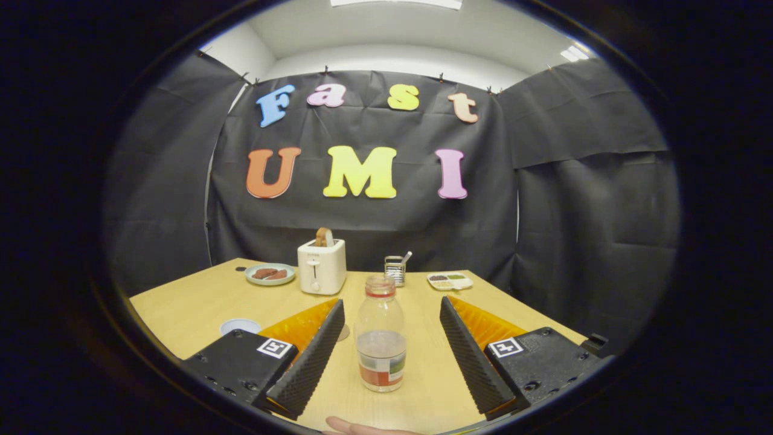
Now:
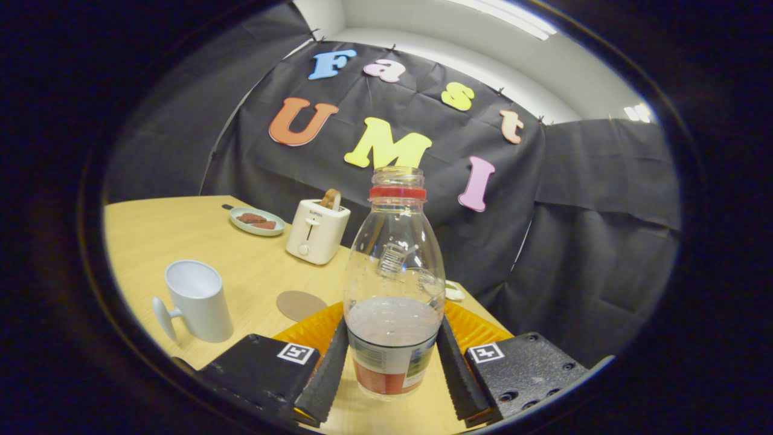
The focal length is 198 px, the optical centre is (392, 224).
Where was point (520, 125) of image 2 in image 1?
[472, 104]
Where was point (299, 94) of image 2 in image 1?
[259, 145]
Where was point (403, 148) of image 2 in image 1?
[372, 165]
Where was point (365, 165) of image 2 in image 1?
[343, 194]
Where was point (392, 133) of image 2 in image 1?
[357, 155]
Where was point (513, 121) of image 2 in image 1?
[464, 101]
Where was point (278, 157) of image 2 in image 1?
[265, 211]
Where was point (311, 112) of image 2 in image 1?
[277, 159]
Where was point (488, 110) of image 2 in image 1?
[437, 100]
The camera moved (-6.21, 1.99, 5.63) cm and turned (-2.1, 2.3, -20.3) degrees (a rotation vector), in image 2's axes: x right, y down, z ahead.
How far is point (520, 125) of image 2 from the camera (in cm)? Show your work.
In image 1: (472, 104)
Lens distortion: too large to triangulate
Estimated depth ~ 91.2 cm
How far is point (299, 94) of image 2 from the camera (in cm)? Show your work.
In image 1: (259, 145)
Lens distortion: too large to triangulate
Estimated depth ~ 72.2 cm
